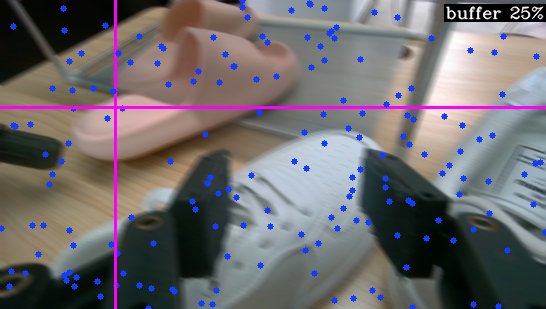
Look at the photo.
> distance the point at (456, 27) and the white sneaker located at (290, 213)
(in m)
2.114
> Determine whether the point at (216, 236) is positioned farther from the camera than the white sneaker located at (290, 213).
No.
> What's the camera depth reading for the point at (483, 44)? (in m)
0.376
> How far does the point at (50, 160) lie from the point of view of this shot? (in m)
0.245
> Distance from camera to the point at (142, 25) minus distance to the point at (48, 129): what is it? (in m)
0.215
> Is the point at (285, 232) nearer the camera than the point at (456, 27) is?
Yes.
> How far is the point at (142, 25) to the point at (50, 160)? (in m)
0.419
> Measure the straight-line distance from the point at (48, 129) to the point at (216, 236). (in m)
0.380
